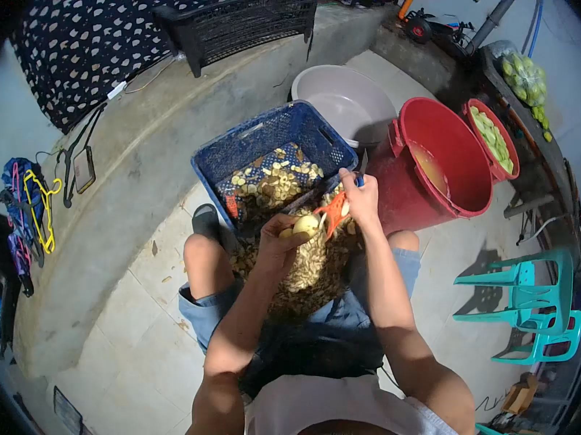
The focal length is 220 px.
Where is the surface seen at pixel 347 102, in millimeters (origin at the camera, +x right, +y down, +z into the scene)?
(326, -665, 1137)

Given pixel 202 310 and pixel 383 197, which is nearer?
pixel 202 310

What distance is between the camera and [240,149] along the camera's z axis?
848 mm

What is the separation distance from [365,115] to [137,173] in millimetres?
1172

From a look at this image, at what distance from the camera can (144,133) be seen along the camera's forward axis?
0.511 meters

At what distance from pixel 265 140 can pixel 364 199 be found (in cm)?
65.2

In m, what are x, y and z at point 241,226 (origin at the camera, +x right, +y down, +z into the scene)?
(-0.212, 0.037, 0.942)

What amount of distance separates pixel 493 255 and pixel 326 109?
160.2 centimetres

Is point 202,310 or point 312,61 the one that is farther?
point 312,61

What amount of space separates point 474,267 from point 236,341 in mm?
1480

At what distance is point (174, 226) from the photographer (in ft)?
2.910

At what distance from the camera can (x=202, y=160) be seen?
0.731 metres

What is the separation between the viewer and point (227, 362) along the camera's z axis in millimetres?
325

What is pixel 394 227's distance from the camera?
800 millimetres

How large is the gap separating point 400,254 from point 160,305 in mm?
937

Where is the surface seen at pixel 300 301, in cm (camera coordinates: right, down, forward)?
(3.5, 32.6, 81.6)

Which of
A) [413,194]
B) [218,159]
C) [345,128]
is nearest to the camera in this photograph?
[413,194]

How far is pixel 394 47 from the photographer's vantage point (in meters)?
1.247

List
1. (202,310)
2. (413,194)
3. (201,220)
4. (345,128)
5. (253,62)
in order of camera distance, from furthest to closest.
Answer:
(345,128) → (201,220) → (253,62) → (413,194) → (202,310)

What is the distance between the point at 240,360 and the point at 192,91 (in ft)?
2.365

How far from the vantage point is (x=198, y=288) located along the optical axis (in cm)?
39.7

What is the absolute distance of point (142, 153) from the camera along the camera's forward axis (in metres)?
0.548

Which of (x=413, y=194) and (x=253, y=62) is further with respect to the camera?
(x=253, y=62)
